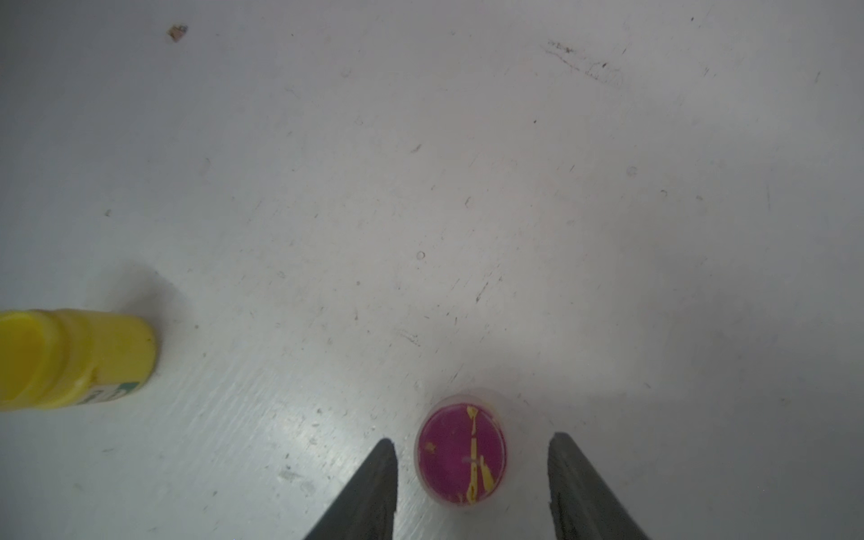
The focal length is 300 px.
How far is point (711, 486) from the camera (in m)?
0.11
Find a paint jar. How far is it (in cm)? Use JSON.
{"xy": [460, 447], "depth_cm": 10.3}
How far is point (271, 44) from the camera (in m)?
0.15
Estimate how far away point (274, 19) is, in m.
0.16
